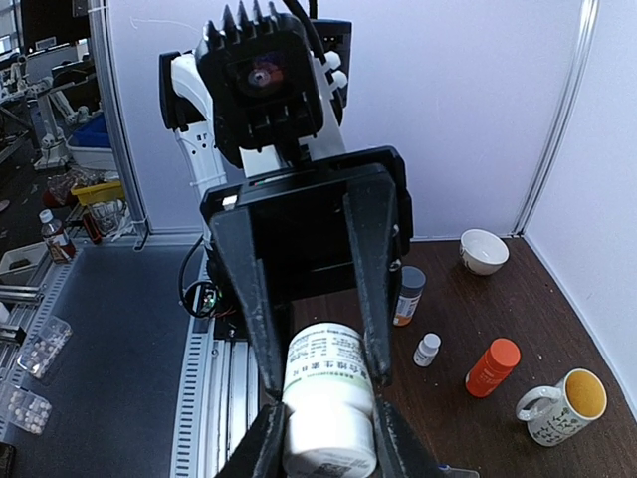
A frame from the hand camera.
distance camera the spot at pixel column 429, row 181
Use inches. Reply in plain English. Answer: In camera coordinates, the spot at pixel column 429, row 181 has a depth of 29.9 in.
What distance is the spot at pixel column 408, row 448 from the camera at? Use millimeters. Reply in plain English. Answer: The spot at pixel column 408, row 448 is at a depth of 65 mm.
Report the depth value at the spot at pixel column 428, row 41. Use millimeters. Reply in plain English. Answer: In camera coordinates, the spot at pixel column 428, row 41 has a depth of 557 mm.
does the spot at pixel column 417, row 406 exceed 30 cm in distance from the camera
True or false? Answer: True.
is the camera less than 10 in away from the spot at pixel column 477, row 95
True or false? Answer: False.
